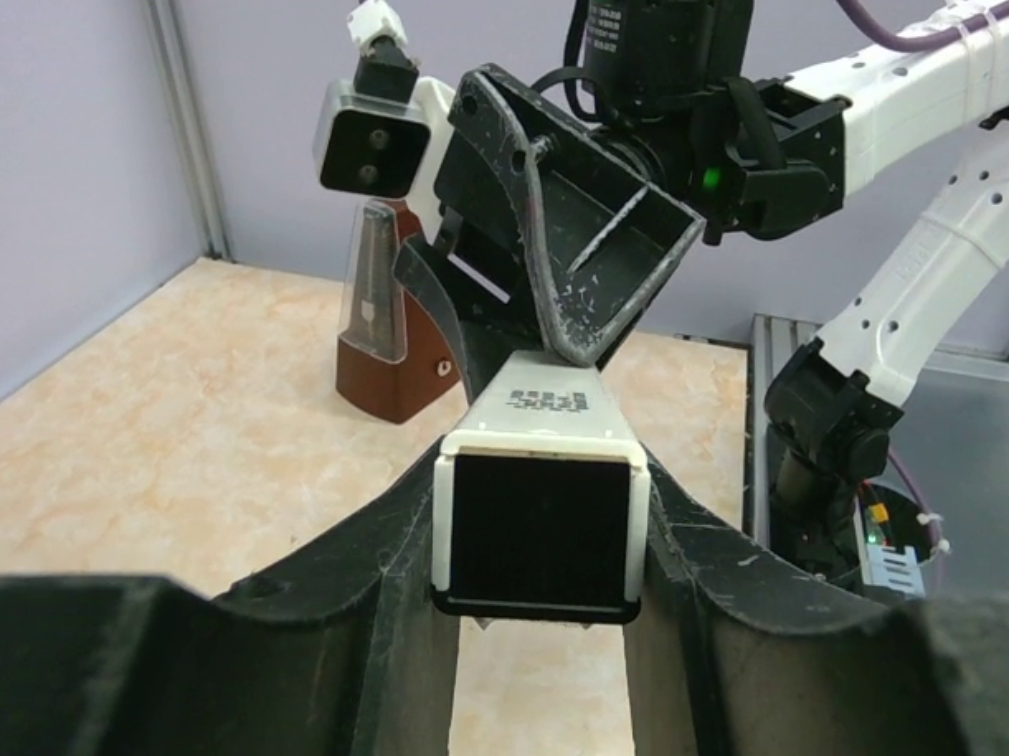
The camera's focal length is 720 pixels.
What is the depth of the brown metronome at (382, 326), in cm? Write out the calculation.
Actual size ≈ 19.0 cm
Endpoints: (356, 221), (406, 419)
Apparent size = √((406 − 356)² + (419 − 221)²) = 204 px
Depth = focal length × actual size ÷ apparent size = 720 × 19.0 ÷ 204 = 67.1 cm
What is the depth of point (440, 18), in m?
0.755
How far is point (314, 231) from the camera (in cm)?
94.9
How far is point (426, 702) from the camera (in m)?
0.094
